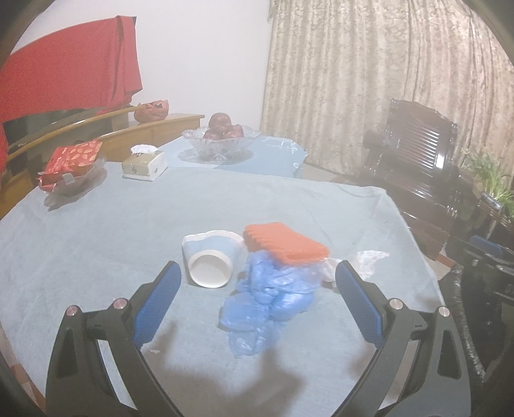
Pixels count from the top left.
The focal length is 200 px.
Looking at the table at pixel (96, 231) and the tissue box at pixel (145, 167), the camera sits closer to the table.
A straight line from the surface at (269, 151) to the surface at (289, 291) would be 25.5 inches long.
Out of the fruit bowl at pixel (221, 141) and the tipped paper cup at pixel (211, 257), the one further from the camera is the fruit bowl.
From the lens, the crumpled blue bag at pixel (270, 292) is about 7.3 inches away.
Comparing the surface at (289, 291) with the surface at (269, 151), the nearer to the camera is the surface at (289, 291).
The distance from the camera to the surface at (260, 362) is 6.0 inches.
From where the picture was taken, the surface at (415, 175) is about 51.1 inches away.
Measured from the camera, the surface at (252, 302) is 7.2 inches away.
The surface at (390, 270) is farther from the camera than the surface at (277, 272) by 2.2 inches.
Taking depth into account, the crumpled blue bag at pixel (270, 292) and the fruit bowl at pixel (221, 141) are 18.5 inches apart.
